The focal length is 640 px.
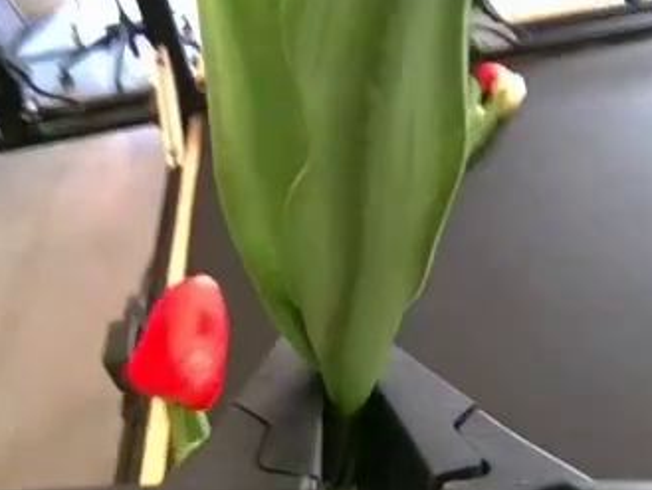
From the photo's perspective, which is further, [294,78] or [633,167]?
[633,167]

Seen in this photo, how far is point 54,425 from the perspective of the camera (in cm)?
163.2

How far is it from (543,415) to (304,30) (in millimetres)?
469

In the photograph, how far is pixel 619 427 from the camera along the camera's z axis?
47.5 centimetres

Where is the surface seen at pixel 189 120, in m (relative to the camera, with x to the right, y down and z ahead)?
(-0.189, -0.172, 0.875)

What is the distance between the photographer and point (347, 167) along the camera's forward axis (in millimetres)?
79

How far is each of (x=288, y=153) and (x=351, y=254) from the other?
1.6cm

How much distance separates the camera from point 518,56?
0.863m

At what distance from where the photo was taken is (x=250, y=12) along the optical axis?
83mm

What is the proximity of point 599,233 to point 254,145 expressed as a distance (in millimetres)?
592

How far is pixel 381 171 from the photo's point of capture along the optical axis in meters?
0.079

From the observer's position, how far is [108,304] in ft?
6.316

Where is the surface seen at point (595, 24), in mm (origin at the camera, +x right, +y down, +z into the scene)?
(355, -291, 868)

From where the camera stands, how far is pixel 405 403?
7.7cm

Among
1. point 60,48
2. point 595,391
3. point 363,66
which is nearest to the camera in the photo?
point 363,66

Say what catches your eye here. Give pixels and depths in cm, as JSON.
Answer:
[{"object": "green leaves", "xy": [333, 373], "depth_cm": 8.3}]

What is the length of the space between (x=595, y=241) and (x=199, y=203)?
0.421 metres

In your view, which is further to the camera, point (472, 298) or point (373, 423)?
point (472, 298)
